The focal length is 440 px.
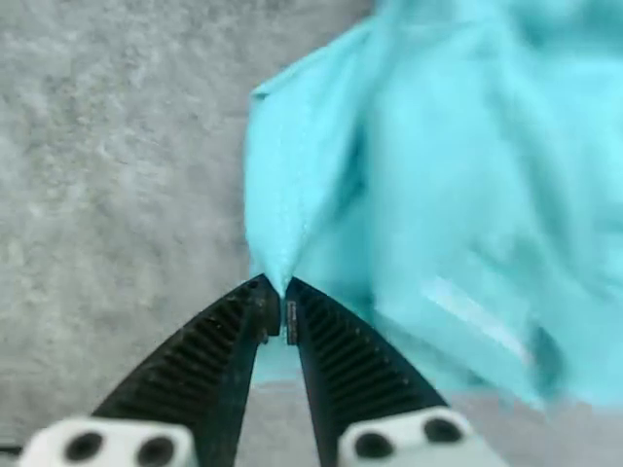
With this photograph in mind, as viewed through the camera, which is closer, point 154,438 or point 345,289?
point 154,438

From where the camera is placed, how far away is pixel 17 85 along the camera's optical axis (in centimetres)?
12.3

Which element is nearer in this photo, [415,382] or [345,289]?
[415,382]

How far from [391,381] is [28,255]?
0.127 m

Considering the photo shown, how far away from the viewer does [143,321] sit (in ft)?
0.534

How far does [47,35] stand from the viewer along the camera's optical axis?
117 mm

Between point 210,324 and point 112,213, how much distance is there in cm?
5.9

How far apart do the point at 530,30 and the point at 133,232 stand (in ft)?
0.420

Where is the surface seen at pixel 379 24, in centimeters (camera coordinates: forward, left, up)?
(11.4, -1.9, 5.2)

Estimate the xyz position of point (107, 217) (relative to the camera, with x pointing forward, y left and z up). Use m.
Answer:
(0.143, 0.064, 0.003)

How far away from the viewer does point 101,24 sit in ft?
0.381

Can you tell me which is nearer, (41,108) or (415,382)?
(415,382)

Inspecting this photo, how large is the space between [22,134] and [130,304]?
0.214 ft

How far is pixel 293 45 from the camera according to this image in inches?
4.69

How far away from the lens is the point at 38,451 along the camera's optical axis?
0.225ft

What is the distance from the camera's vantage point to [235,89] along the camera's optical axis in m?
0.124

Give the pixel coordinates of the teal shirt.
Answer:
[458,175]

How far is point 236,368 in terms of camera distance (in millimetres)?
97
